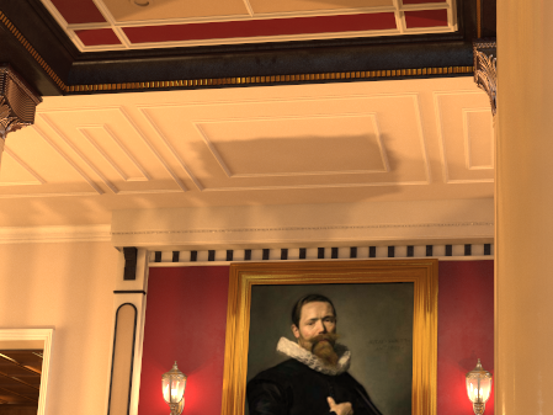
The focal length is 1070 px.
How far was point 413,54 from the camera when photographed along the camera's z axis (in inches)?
340

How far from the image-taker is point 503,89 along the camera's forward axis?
462cm

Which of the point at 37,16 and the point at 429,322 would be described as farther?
the point at 429,322

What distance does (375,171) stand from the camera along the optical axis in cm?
1169

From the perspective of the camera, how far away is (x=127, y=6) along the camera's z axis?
8.39 metres

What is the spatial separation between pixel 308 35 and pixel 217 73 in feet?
2.73

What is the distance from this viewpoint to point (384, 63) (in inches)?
342

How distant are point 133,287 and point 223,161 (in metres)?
2.46

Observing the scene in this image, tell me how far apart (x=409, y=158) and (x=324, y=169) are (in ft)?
3.18

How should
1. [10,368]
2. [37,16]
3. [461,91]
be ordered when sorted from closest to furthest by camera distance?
[37,16], [461,91], [10,368]

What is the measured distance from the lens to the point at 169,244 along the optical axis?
42.9 ft

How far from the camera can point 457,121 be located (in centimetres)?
1041

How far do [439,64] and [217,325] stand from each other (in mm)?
5446

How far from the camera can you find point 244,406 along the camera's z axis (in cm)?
1254

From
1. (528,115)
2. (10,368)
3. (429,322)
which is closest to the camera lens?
(528,115)

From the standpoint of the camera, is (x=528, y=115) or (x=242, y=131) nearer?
(x=528, y=115)

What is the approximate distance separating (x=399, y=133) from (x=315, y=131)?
835mm

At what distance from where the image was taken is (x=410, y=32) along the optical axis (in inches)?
335

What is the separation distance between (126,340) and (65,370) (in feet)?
3.26

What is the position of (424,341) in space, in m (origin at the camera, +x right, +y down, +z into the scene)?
(1.76, 1.57, 12.34)

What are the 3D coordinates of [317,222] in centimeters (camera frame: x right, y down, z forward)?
(50, 19, 1274)

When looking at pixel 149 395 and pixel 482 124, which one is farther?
pixel 149 395

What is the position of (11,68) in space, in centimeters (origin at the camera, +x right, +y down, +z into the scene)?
(-210, -108, 872)
